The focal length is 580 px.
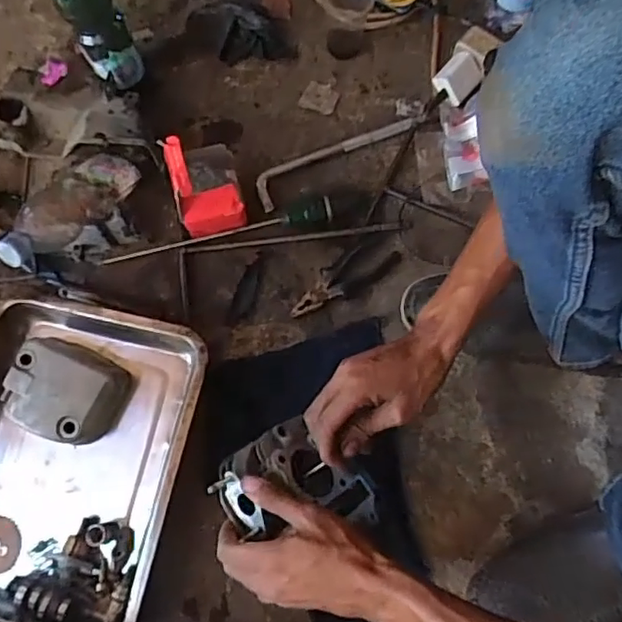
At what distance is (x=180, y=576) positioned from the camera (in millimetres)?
654

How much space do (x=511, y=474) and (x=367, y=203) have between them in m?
0.379

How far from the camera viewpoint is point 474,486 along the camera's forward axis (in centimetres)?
66.6

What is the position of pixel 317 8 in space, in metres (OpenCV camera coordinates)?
(0.010, -0.444, 0.857)

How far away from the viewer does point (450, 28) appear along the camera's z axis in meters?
0.836

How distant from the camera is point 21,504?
2.212 ft

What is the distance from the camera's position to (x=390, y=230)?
0.761 metres

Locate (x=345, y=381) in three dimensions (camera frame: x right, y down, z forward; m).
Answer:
(0.030, 0.062, 0.516)

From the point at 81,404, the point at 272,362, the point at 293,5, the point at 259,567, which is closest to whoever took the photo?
the point at 259,567

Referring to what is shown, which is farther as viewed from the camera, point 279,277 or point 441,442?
point 279,277

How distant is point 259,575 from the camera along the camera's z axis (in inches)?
18.97

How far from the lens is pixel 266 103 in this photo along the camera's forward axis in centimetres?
82.9

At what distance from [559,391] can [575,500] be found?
12.0 centimetres

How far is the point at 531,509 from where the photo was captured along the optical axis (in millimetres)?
647

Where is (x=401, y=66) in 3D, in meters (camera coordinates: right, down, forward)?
(0.133, -0.358, 0.855)

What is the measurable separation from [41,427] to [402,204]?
0.512m

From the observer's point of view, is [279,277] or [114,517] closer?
[114,517]

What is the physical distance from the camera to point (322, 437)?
1.688 feet

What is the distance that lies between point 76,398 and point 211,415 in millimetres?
155

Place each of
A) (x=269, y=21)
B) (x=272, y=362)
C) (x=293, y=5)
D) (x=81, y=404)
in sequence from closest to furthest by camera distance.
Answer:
(x=81, y=404), (x=272, y=362), (x=269, y=21), (x=293, y=5)

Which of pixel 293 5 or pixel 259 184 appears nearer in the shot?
pixel 259 184

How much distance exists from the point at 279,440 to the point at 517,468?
29.2 cm

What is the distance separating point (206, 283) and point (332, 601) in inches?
16.22
